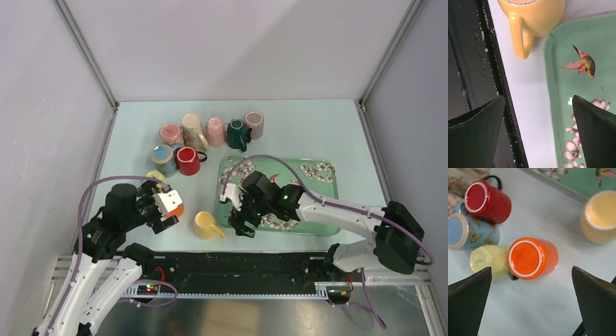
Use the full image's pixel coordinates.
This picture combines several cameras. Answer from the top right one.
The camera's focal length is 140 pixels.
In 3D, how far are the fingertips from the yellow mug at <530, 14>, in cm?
8.5
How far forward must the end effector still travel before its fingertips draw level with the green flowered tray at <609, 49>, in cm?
8.8
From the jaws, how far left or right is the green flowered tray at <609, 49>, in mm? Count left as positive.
-106
